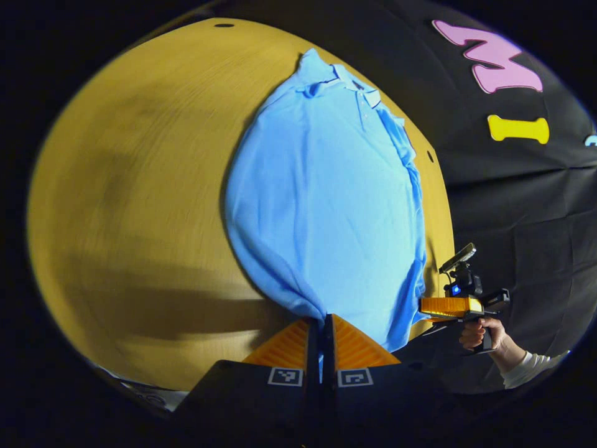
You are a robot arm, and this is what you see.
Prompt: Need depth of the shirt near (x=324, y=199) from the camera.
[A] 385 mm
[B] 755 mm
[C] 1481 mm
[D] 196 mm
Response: D

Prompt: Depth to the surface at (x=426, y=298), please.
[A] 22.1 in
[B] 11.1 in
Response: B

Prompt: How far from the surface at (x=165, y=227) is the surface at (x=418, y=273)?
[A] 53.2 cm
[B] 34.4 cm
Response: B

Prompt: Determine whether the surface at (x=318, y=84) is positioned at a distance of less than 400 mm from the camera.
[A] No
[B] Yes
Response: B

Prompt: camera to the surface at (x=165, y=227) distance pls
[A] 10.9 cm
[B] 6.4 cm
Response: A

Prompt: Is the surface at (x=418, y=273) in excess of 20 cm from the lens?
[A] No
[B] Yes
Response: B

